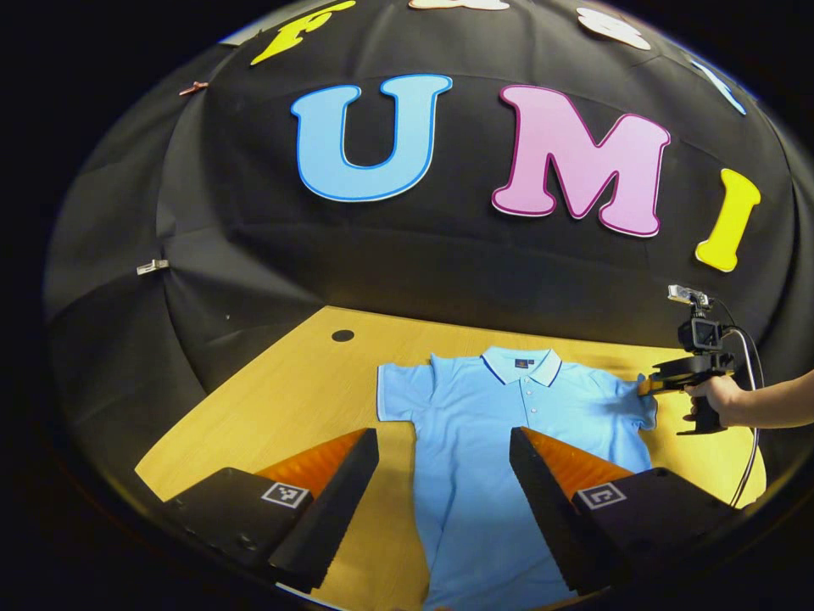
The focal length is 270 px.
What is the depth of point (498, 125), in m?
0.356
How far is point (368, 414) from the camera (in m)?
0.379
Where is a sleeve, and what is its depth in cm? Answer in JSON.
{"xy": [407, 383], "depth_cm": 45.6}
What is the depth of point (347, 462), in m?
0.107
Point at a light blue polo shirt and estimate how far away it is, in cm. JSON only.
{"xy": [467, 397], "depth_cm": 42.9}
